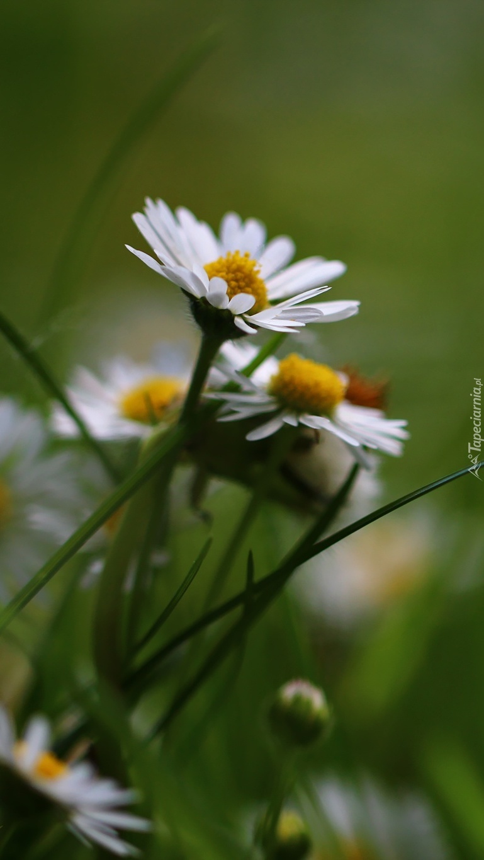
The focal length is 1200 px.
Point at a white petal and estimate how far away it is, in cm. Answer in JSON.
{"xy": [303, 277], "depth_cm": 12.3}
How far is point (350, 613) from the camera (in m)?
0.200
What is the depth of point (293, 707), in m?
0.117
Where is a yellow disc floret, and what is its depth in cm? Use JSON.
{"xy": [307, 386], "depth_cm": 11.7}
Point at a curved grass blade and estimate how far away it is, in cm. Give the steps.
Location: (114, 167)
Opposite edges: (42, 317), (213, 28)
Size in the image = √((213 − 42)² + (317 − 28)²) = 336 px
Actual size ≈ 4.6 cm
Depth = focal length × actual size / size in the image = 1200 × 4.6 / 336 = 16.4 cm
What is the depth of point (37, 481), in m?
0.133
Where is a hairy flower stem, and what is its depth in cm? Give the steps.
Location: (135, 538)
Opposite edges: (99, 675), (204, 337)
Size in the image = √((204 − 99)² + (675 − 337)²) = 354 px
Actual size ≈ 3.2 cm
Depth = focal length × actual size / size in the image = 1200 × 3.2 / 354 = 10.8 cm
